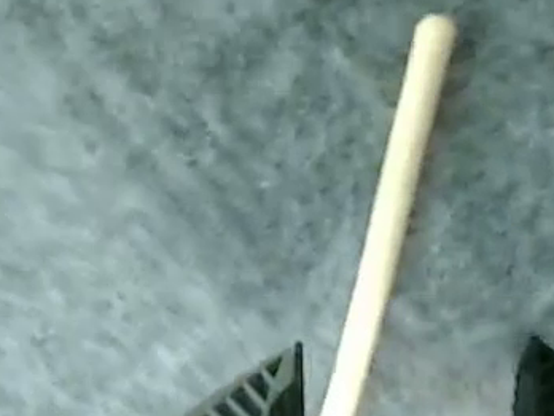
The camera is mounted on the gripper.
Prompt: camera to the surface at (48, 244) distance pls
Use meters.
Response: 0.143 m

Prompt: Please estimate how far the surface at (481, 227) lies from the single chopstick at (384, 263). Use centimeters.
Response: 1.9 cm

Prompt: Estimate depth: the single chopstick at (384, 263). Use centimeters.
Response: 12.7 cm

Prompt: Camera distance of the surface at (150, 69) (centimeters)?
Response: 12.9 cm

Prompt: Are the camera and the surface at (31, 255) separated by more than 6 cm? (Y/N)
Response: Y

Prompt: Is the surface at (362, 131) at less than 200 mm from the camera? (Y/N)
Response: Y

